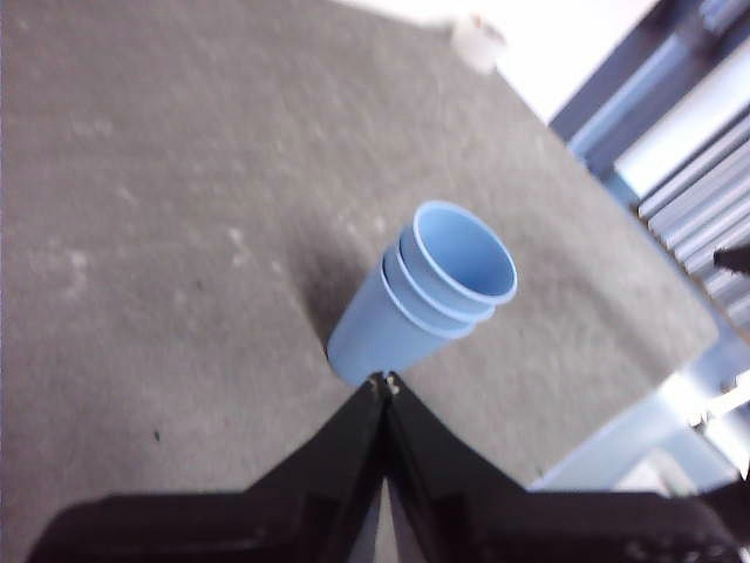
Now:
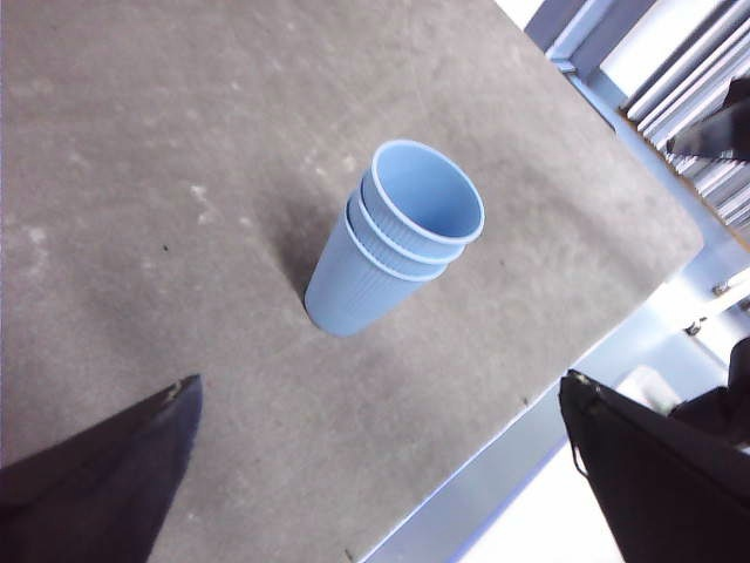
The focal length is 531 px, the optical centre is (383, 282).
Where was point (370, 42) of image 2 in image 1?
[405, 120]
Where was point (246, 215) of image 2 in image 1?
[278, 262]
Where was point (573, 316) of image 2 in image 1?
[591, 394]
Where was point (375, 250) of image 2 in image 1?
[408, 302]
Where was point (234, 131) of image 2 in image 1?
[274, 185]
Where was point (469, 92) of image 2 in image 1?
[494, 172]
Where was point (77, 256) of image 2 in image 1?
[115, 283]
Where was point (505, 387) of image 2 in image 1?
[521, 459]
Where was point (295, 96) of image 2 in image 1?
[333, 160]
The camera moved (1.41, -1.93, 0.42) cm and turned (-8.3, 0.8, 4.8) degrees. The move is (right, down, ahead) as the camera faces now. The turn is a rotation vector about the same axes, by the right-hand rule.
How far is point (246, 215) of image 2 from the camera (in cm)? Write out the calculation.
In image 1: (278, 262)
Lens distortion: small
With the camera's turn undone = (278, 262) rotated by (8.3, -0.8, -4.8) degrees = (264, 193)
Parallax in y = 193 - 215 = -22 px
Pixels from centre = 193 - 282 = -89 px
Depth = (focal length * move down - pixels from centre * move ahead) / parallax = (531 * (-1.93) - (-89) * 0.42) / (-22) = (-1024.83 - (-37.38)) / (-22) = -987.45 / (-22) = 44.9 cm
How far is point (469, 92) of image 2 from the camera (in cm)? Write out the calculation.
In image 1: (494, 172)
Lens distortion: small
With the camera's turn undone = (494, 172) rotated by (8.3, -0.8, -4.8) degrees = (478, 80)
Parallax in y = 80 - 92 = -12 px
Pixels from centre = 80 - 282 = -202 px
Depth = (focal length * move down - pixels from centre * move ahead) / parallax = (531 * (-1.93) - (-202) * 0.42) / (-12) = (-1024.83 - (-84.84)) / (-12) = -939.99 / (-12) = 78.3 cm
